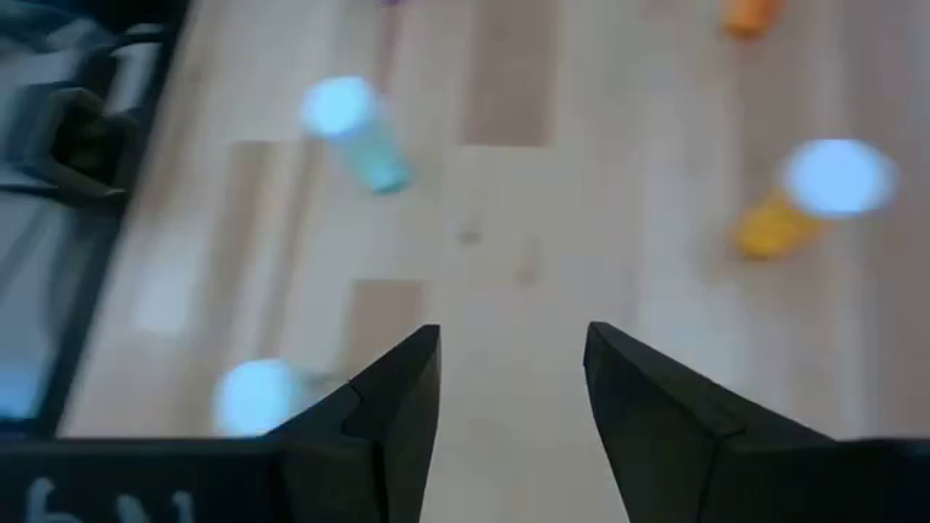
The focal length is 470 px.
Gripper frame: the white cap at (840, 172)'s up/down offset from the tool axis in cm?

3.1 cm up

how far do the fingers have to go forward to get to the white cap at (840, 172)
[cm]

5.4 cm

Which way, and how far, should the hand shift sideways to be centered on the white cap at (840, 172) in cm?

10.6 cm to the right

